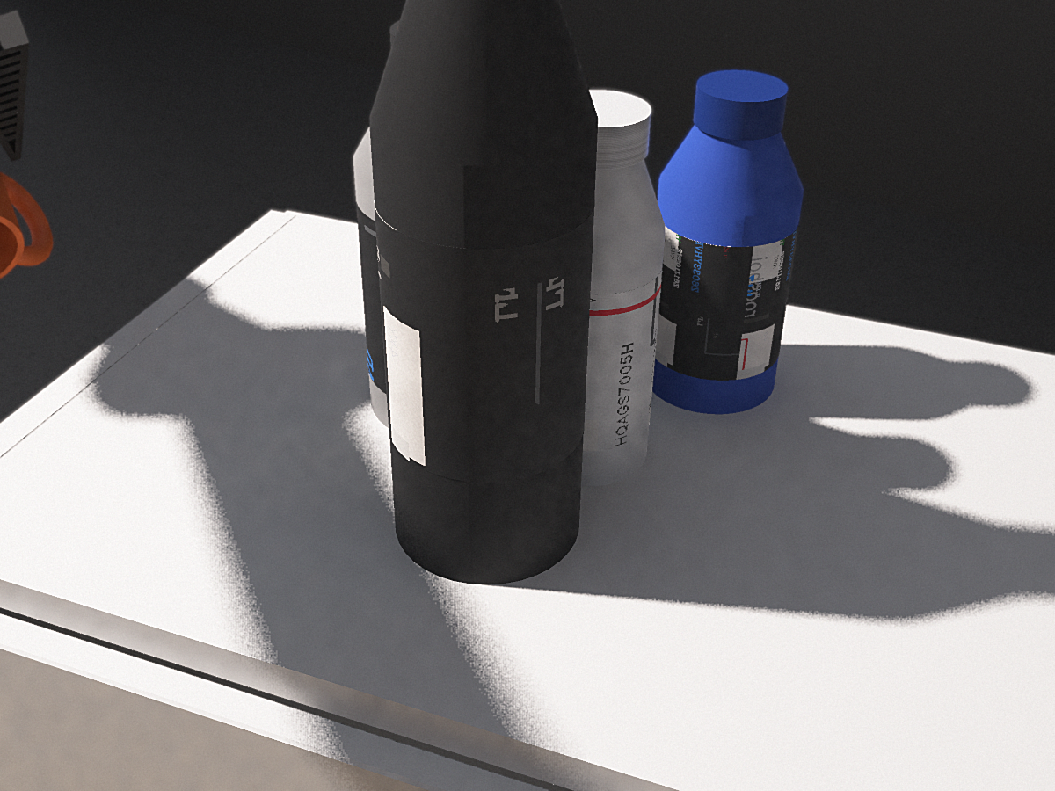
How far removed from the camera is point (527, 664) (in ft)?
1.140

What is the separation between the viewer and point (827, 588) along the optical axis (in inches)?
14.75

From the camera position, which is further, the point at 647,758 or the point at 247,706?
the point at 247,706

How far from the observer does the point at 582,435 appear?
37.1 cm

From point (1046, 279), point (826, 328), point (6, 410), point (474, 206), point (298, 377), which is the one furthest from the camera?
point (1046, 279)

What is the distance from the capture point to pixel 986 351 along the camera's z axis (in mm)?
489

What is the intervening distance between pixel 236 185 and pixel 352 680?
3037 mm

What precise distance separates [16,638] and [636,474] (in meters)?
0.205

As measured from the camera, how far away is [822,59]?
3.086 m

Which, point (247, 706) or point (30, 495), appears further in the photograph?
point (30, 495)

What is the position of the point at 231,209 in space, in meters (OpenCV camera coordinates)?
(-0.750, -0.472, 3.102)

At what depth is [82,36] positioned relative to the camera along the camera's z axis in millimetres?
4199

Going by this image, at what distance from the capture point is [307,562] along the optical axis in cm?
38.2

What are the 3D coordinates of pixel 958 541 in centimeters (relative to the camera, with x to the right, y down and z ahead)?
(13.9, 4.7, 39.3)

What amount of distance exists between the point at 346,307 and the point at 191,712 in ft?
0.674

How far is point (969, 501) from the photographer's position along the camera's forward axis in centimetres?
41.0

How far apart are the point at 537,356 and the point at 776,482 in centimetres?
12.6

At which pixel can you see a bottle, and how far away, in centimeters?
[726, 247], 41.2 centimeters
